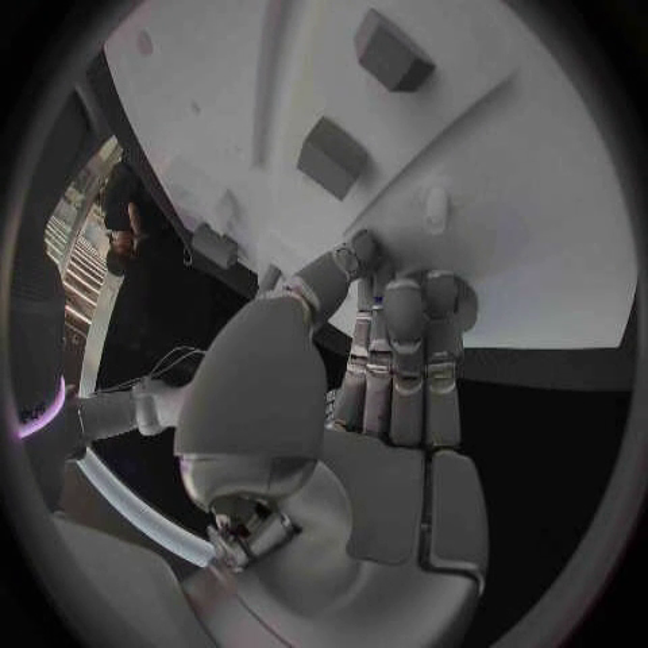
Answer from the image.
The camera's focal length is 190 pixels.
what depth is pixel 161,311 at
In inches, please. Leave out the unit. 16.9
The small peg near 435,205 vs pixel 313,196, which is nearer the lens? small peg near 435,205
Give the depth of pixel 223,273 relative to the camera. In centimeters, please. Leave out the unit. 40.9
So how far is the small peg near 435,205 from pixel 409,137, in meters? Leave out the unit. 0.026
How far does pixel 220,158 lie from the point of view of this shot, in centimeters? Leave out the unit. 9.5
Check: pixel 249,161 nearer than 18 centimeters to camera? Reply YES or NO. YES
